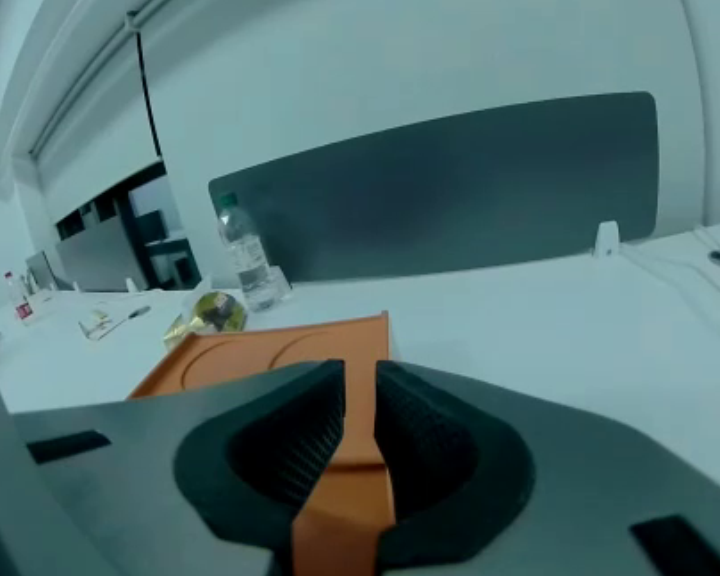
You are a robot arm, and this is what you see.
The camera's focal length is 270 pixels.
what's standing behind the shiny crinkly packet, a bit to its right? a clear plastic bottle
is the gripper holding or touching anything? doesn't look like it's holding anything
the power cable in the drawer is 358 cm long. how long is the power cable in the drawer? 358 cm
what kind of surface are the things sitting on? they're on a long white desk in what looks like an office.
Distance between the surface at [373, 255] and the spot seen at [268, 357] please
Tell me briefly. Looks like 28.1 cm.
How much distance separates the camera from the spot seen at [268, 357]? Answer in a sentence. Its depth is about 26.4 cm.
